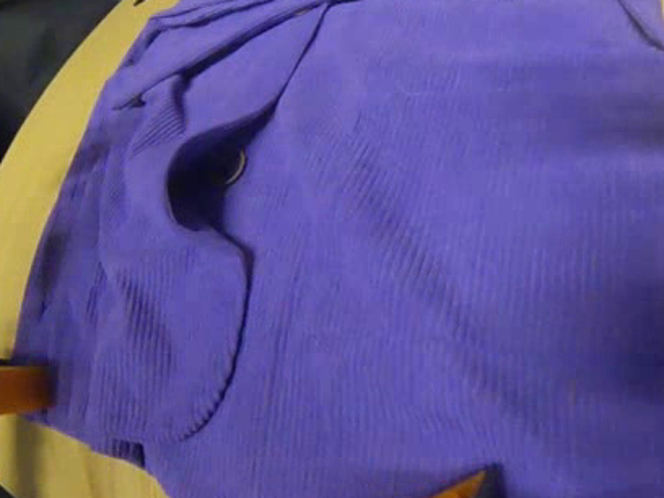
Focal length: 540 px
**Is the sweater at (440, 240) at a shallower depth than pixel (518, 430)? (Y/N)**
N

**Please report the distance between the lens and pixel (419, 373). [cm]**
Depth: 15.9 centimetres.

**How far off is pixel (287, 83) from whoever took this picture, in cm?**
It's roughly 25.7 centimetres from the lens.

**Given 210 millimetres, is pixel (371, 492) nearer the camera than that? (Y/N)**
Y

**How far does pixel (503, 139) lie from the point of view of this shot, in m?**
Somewhere near 0.186 metres.

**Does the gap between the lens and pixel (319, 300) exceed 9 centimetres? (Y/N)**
Y

